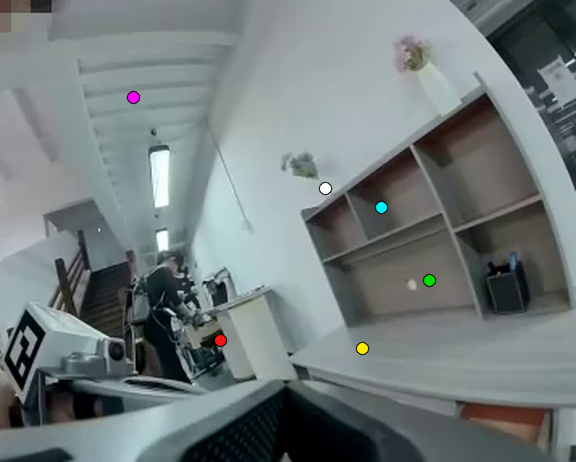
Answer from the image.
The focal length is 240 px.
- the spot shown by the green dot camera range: 546mm
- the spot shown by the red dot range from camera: 1423mm
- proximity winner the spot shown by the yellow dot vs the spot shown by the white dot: the spot shown by the yellow dot
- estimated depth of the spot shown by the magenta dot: 1190mm
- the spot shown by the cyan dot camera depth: 631mm
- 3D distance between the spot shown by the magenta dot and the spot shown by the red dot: 1553mm
